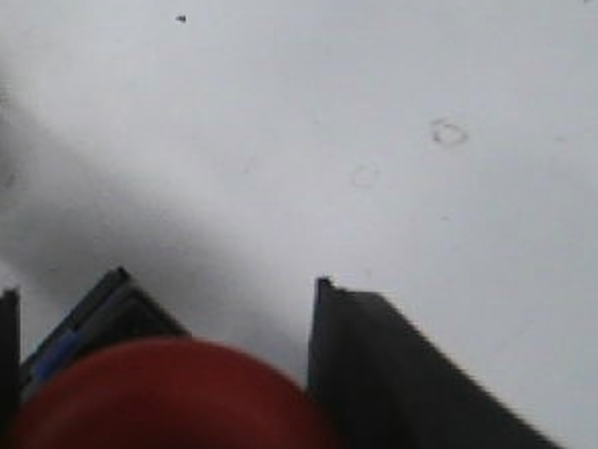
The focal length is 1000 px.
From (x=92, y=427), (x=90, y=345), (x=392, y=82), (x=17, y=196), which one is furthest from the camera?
(x=392, y=82)

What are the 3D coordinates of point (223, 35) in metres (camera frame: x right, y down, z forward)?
(-0.017, -0.044, 0.233)

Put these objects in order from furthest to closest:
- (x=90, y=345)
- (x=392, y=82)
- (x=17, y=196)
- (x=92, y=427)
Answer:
1. (x=392, y=82)
2. (x=17, y=196)
3. (x=90, y=345)
4. (x=92, y=427)

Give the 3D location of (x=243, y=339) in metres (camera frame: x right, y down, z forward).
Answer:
(-0.013, 0.027, 0.237)

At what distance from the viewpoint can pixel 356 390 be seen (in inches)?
4.54

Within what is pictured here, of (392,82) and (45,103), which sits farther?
(392,82)

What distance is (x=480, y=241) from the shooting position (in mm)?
252

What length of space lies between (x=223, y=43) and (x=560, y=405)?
0.389 feet

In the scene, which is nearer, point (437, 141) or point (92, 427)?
point (92, 427)

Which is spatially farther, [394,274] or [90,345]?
[394,274]

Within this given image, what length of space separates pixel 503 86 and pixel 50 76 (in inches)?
4.33

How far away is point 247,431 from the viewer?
0.344 feet

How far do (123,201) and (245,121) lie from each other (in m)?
0.035

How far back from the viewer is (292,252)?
0.240 m

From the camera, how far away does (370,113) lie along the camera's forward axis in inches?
9.58

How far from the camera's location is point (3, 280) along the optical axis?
22.2 centimetres

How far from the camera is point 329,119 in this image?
0.790 feet

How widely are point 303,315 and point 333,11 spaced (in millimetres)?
73

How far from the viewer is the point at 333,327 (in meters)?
0.125

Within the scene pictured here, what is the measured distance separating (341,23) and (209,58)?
3.4 cm

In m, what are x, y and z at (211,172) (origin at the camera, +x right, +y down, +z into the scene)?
(-0.020, -0.012, 0.234)

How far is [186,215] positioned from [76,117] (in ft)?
0.113

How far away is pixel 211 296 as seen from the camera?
0.770 feet
